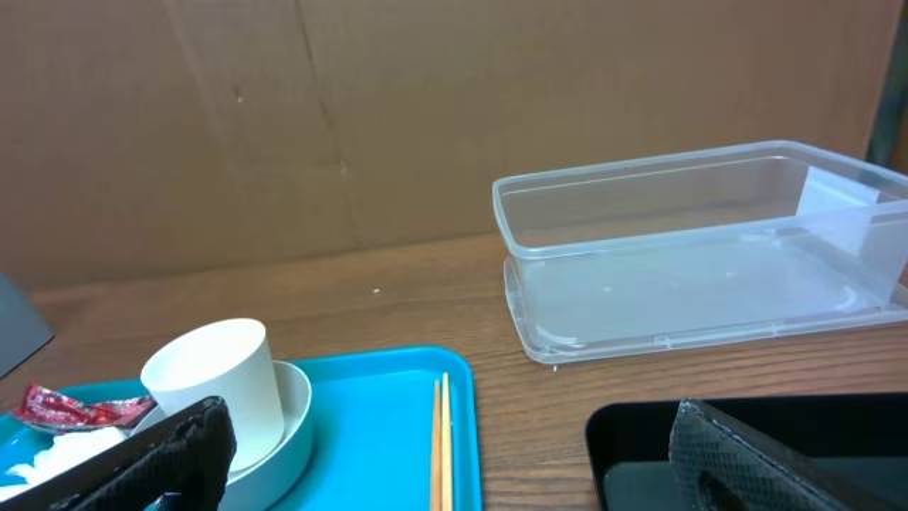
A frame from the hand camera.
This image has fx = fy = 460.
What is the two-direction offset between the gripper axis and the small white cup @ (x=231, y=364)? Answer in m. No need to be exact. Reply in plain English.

In gripper coordinates, pointing the fingers straight at the small white cup @ (x=231, y=364) calls for a shift of 0.13 meters left and 0.11 meters down.

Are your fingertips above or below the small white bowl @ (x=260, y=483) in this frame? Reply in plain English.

In the frame, the fingertips are above the small white bowl @ (x=260, y=483).

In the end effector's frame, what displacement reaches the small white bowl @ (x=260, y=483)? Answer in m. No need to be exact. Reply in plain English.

Estimate: 0.11 meters left, 0.16 meters down and 0.12 meters forward.

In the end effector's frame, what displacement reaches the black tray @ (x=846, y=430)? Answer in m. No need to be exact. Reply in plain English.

Estimate: 0.22 meters right, 0.12 meters down and 0.12 meters forward.

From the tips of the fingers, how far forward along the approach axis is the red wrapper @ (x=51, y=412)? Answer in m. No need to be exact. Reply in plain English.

Approx. 0.21 meters.

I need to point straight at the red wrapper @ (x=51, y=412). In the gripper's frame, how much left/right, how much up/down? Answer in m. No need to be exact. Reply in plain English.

The sideways and vertical offset from the gripper's axis to the red wrapper @ (x=51, y=412) is 0.32 meters left and 0.20 meters down.

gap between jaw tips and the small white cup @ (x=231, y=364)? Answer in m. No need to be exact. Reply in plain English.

Estimated at 0.23 meters.

